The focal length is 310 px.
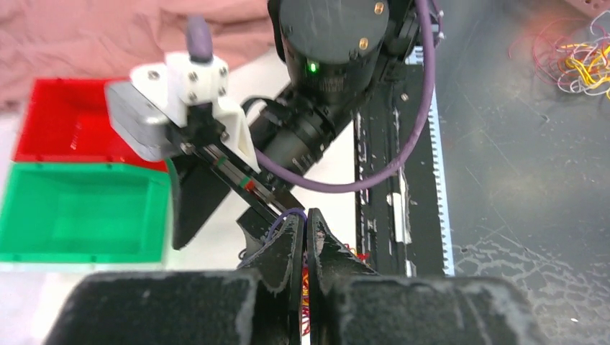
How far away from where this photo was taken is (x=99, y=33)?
1.583 ft

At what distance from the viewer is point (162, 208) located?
0.42 meters

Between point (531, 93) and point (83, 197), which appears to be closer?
point (83, 197)

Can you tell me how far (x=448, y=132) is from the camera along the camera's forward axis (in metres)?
0.48

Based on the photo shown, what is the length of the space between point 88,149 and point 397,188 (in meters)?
0.47

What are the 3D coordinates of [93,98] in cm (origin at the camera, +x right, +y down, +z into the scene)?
(-31.6, -11.0, 45.0)

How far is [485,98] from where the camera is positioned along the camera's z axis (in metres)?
0.50

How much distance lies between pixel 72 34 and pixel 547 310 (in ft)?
2.68

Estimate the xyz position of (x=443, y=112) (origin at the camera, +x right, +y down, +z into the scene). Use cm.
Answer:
(21.2, -9.7, 49.0)

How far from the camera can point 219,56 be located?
19.32 inches

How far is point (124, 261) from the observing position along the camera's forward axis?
369mm

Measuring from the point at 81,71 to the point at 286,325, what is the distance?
55.7cm

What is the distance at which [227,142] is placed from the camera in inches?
6.73

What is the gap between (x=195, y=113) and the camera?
138mm

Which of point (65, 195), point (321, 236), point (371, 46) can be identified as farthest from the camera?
point (65, 195)

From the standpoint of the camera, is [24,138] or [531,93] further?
[531,93]

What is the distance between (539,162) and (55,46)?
0.74 meters
